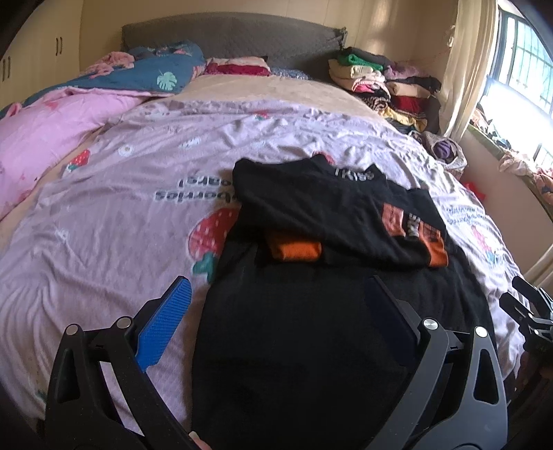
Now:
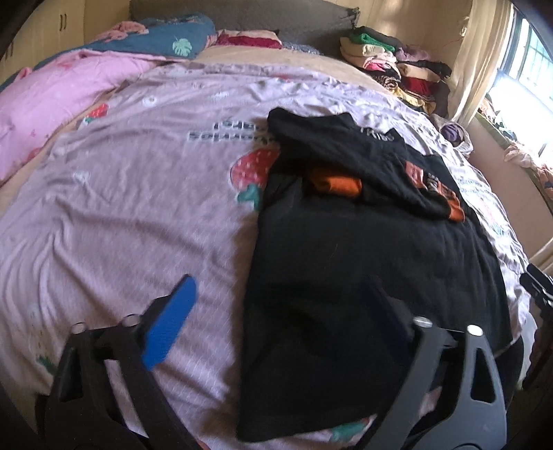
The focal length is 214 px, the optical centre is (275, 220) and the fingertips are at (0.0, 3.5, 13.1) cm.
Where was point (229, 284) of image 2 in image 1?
[179, 355]
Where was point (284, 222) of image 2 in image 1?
[231, 301]
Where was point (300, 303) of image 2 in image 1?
[250, 380]
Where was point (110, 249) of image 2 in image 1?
[86, 313]
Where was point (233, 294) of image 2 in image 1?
[182, 365]
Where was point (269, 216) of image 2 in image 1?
[216, 295]
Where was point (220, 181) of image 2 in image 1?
[178, 250]
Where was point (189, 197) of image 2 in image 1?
[150, 267]
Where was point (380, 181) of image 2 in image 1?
[343, 241]
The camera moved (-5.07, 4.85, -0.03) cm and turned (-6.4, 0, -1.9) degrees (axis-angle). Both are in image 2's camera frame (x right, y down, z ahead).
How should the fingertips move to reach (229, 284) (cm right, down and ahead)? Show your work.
Same point in image 1: (179, 355)
Lens distortion: too large to triangulate
Estimated depth ≈ 15.6 cm
Right of the camera ≈ -3.5 cm
Down from the camera ≈ 4.8 cm
Offset = (right, down, depth) - fingertips = (-3.5, 4.8, 15.6) - (0.0, 3.5, 13.1) = (-3.5, 1.3, 2.5) cm
Would closing now pinch that exact spot? no
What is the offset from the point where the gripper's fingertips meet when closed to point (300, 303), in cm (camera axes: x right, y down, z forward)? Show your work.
Same point in image 1: (250, 380)
Lens distortion: too large to triangulate
Estimated depth ≈ 15.1 cm
Right of the camera ≈ 1.9 cm
Down from the camera ≈ 6.2 cm
Offset = (right, down, depth) - fingertips = (1.9, 6.2, 15.1) - (0.0, 3.5, 13.1) = (1.9, 2.7, 2.0) cm
Would closing now pinch that exact spot? no
